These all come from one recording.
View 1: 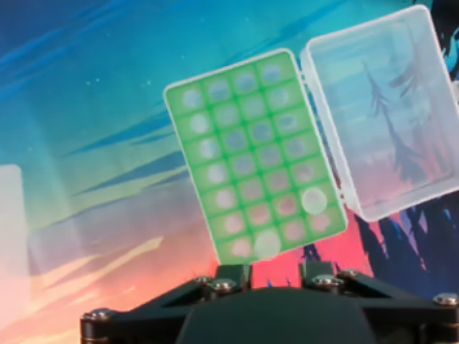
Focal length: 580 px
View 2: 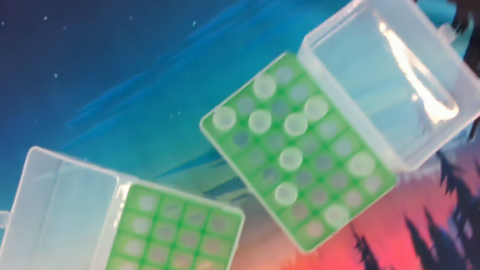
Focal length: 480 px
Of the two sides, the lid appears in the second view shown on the left.
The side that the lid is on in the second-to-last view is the right.
